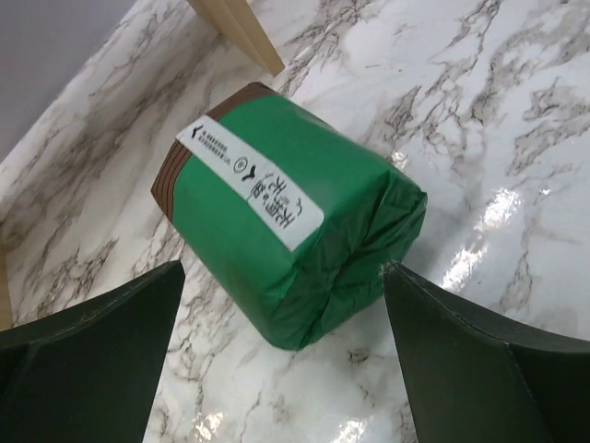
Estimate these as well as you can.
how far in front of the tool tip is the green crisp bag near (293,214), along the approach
0.015 m

